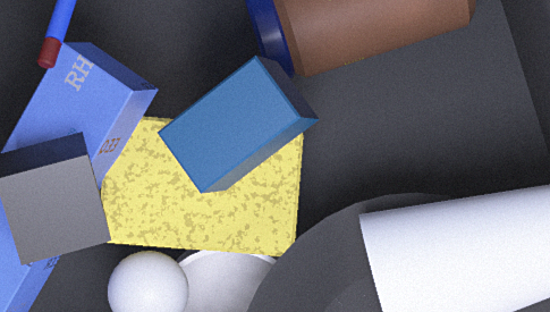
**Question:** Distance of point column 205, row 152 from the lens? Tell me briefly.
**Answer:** I'd say 63.3 cm.

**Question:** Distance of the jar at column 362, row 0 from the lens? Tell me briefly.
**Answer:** I'd say 74.8 cm.

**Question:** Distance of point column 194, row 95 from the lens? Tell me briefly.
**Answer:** I'd say 81.3 cm.

